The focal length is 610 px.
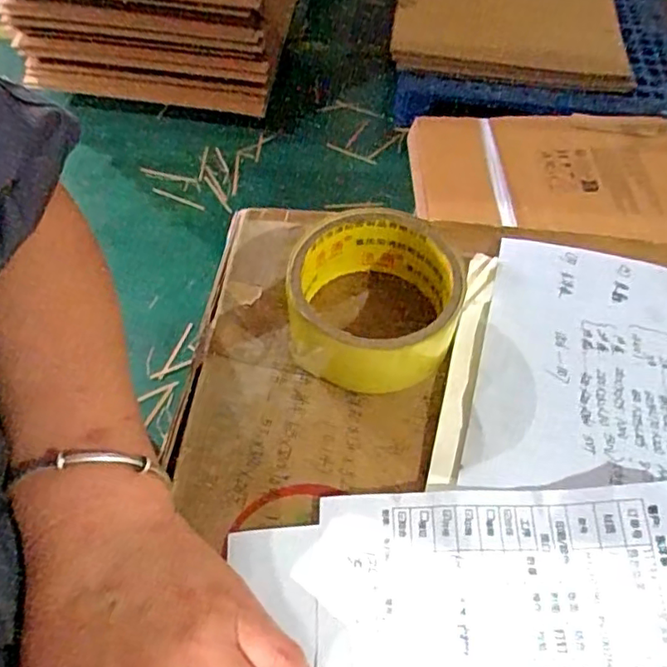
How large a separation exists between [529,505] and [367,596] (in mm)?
84

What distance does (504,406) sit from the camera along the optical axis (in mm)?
316

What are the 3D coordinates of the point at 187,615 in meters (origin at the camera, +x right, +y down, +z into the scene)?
(-0.056, 0.108, 0.231)

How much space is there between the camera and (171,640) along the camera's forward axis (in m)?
0.22

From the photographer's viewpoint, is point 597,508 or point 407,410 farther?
point 407,410

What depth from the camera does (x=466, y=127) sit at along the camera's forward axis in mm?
1233

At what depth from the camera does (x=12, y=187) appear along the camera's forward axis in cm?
28.1

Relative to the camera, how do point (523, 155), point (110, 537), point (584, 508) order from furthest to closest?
point (523, 155)
point (584, 508)
point (110, 537)

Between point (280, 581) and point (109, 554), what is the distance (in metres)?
0.07

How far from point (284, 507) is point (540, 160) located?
118.8 cm

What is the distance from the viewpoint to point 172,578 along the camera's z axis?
24.3 cm

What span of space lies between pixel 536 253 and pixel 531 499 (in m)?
0.16

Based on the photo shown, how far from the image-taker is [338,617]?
0.26 m

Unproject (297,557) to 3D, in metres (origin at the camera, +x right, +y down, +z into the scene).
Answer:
(-0.016, 0.101, 0.273)

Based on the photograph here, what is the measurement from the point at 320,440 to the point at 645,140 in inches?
49.47

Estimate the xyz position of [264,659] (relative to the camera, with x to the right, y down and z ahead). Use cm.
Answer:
(-2.6, 12.2, 22.6)

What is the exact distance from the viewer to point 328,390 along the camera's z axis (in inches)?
12.69

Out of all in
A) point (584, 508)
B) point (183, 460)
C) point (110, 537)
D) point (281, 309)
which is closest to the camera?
point (110, 537)

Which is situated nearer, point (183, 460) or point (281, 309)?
point (183, 460)

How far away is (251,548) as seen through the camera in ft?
0.91

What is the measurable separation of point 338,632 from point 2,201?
24.0cm

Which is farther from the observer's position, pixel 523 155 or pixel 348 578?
pixel 523 155

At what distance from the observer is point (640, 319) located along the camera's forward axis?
34.1cm
